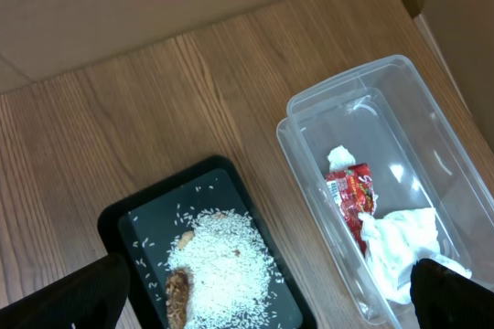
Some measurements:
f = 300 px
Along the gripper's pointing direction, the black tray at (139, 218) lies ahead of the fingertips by 25.9 cm.
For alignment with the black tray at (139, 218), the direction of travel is left.
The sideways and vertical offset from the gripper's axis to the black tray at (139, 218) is 18.1 cm left and 17.0 cm down.
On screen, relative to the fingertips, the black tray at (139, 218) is higher.
